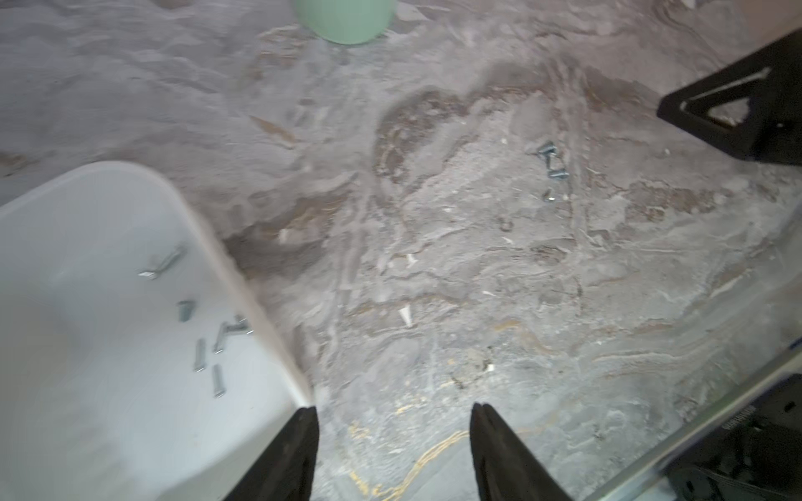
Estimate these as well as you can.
how much left or right till im lined up with the pale green cup 4.3 cm to the left
sideways offset the tiny silvery-grey metal screw at (x=215, y=368) vs gripper 14.6 cm to the left
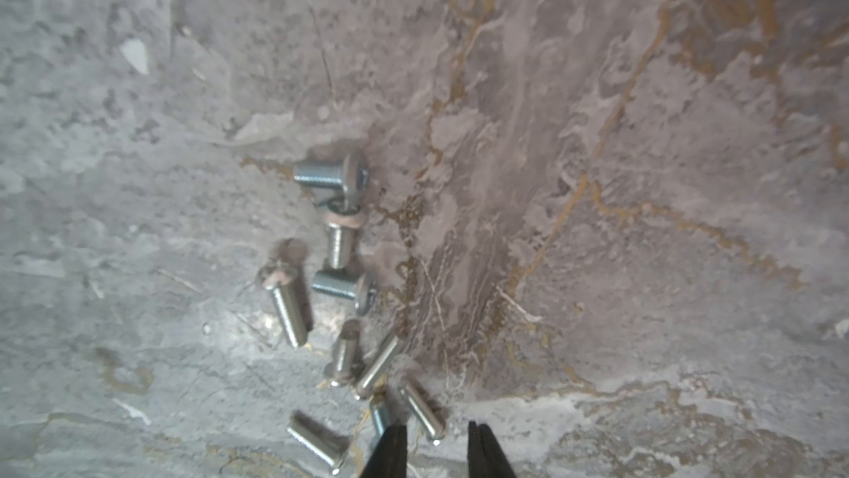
how much left or right till im lined up with the threaded screw at (x=331, y=282) 3.0 cm to the left
